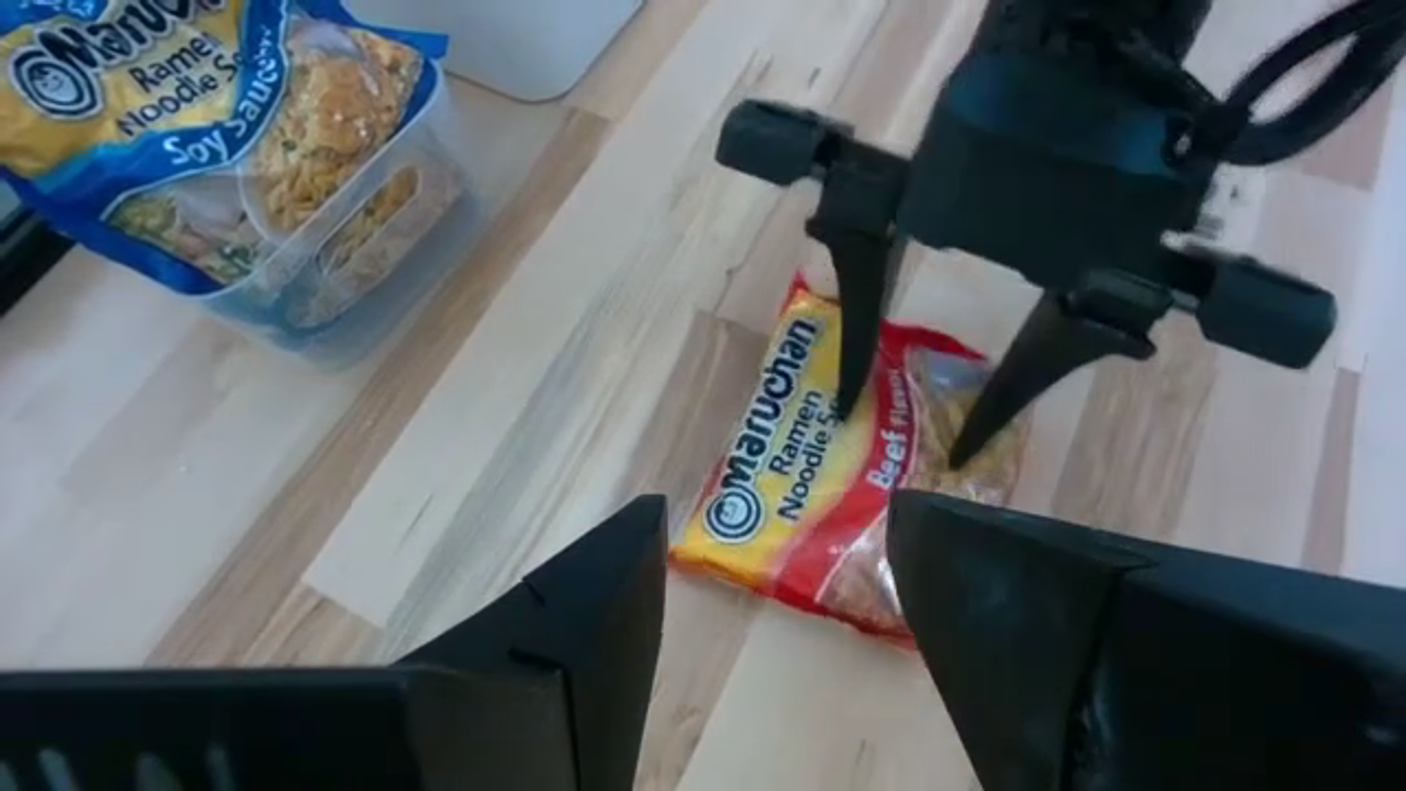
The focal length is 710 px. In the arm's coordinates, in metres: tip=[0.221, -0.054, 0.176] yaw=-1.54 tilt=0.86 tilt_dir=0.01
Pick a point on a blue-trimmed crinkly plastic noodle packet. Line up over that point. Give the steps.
Blue-trimmed crinkly plastic noodle packet: at (222, 150)
Spot straight below the gripper: (726, 686)
Error right in the picture ~ -0.174 m
Error up in the picture ~ 0.153 m
Picture right, in the arm's axes = (cos(yaw), sin(yaw)) = (cos(-1.54), sin(-1.54)) = (0.031, -1.000)
Picture up, in the arm's axes = (-sin(yaw), cos(yaw)) = (1.000, 0.031)
Move = error right * picture right + error up * picture up = -0.174 * (0.031, -1.000) + 0.153 * (1.000, 0.031) = (0.148, 0.179) m
Goal = tip + move = (0.221, -0.054) + (0.148, 0.179) = (0.369, 0.125) m
Distance to move = sqrt(0.148**2 + 0.179**2) = 0.232 m
Lined up already (within 0.02 m)? 0.232 >= 0.02, so no
